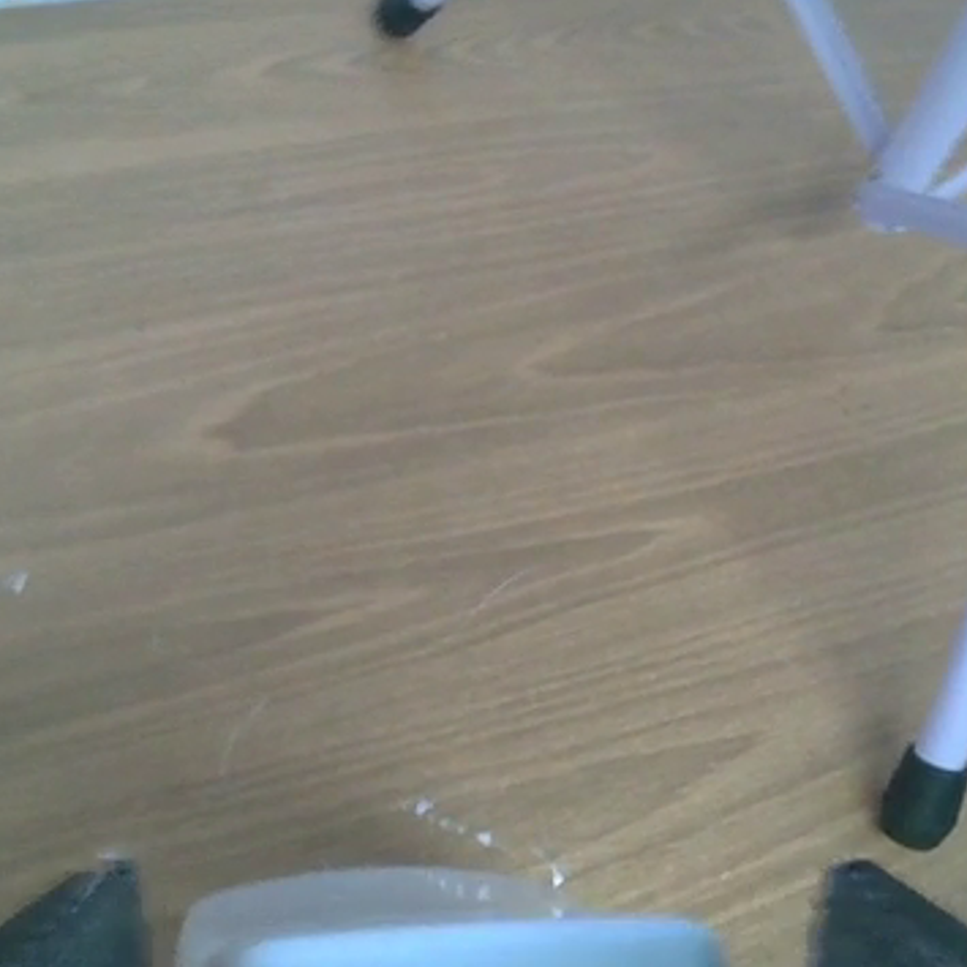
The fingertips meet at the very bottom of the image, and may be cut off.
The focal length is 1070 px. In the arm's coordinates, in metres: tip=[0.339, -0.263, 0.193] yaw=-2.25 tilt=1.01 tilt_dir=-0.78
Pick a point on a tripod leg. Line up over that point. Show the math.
Tripod leg: pixel (924, 794)
Where the gripper would land: (472, 936)
Error right in the picture ≈ 0.145 m
Error up in the picture ≈ 0.073 m
Picture right, in the arm's axes = (cos(yaw), sin(yaw)) = (cos(-2.25), sin(-2.25)) = (-0.628, -0.778)
Picture up, in the arm's axes = (-sin(yaw), cos(yaw)) = (0.778, -0.628)
Move = error right × picture right + error up × picture up = 0.145 × (-0.628, -0.778) + 0.073 × (0.778, -0.628) = (-0.034, -0.159) m
New position = tip + move = (0.339, -0.263) + (-0.034, -0.159) = (0.305, -0.422) m
Distance to move = √((-0.034)² + (-0.159)²) = 0.163 m
Already lined up (within 0.02 m)? 0.163 ≥ 0.02, so no
